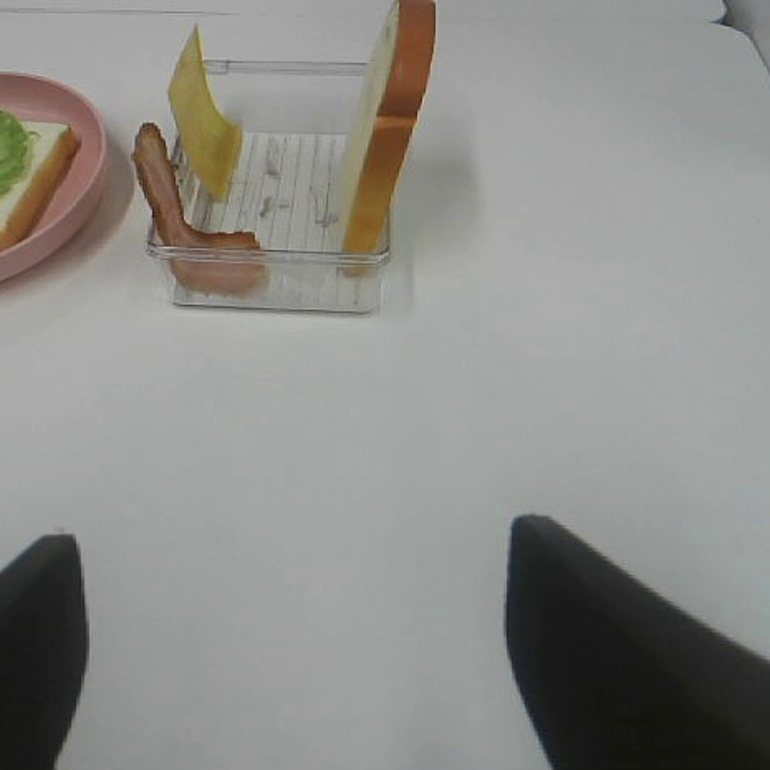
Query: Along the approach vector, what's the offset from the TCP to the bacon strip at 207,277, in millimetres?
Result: 350 millimetres.
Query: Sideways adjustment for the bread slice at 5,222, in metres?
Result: 0.157 metres to the left.
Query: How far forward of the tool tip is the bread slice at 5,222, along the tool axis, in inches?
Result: 15.6 inches.
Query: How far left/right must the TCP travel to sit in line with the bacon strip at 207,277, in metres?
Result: 0.035 metres to the left.
